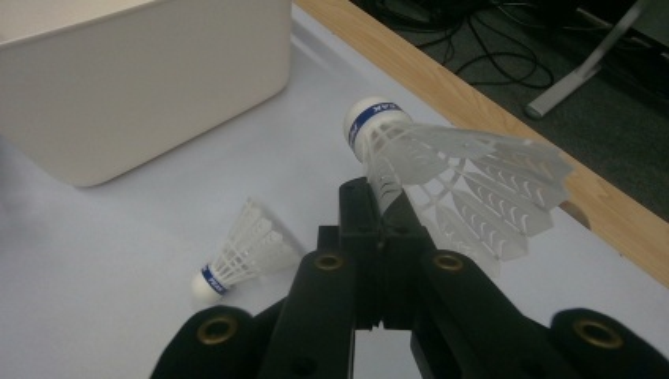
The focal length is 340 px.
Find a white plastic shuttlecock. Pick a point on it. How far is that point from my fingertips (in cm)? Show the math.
Where the fingertips would meet: pixel (360, 209), depth ≈ 11.2 cm
White plastic shuttlecock: pixel (256, 255), depth ≈ 24.3 cm
Forward = object depth − fingertip depth = 24.3 − 11.2 = 13.1 cm
Right of the fingertips ≈ -6.4 cm
Down from the fingertips ≈ 4.0 cm
Distance = √(forward² + right² + down²) = √(13.1² + (-6.4)² + 4.0²) = 15.1 cm
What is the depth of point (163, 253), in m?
0.280
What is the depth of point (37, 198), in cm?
29.4
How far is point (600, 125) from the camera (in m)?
1.338
